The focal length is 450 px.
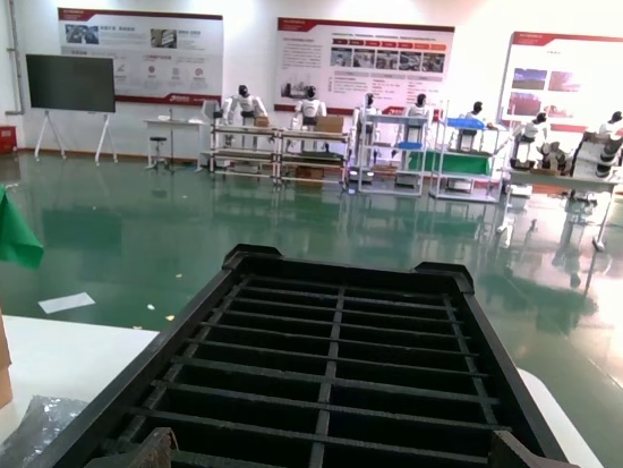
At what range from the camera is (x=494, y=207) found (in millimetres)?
5879

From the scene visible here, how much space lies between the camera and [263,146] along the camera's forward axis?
6373mm

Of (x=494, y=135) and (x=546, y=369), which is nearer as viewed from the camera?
(x=546, y=369)

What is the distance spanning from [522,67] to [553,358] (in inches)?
188.20

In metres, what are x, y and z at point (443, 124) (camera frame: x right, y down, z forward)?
(1.721, -1.433, 5.868)

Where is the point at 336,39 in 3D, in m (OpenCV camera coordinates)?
(0.348, -2.684, 6.204)

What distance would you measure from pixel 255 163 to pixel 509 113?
11.580 feet

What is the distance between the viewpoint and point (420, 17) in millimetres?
6011

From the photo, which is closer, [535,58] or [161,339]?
[161,339]

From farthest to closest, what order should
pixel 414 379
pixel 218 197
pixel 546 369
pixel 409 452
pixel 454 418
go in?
pixel 218 197 > pixel 546 369 > pixel 414 379 > pixel 454 418 > pixel 409 452

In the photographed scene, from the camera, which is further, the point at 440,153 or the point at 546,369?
the point at 440,153

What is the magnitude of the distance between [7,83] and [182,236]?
4.912 metres

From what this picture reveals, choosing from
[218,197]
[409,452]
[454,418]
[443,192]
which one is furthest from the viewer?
[443,192]

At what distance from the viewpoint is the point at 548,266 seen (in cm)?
370.8

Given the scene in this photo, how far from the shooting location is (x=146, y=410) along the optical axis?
1.113 ft

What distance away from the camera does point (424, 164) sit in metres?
5.882

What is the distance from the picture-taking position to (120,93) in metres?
6.637

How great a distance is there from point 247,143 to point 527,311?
461.7 centimetres

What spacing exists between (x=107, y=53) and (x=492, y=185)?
5856mm

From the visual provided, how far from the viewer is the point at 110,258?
124.05 inches

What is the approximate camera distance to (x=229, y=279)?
57.5cm

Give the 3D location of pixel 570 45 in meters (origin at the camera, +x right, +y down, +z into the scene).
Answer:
(3.297, -2.397, 5.742)

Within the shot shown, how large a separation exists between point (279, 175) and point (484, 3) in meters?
3.489
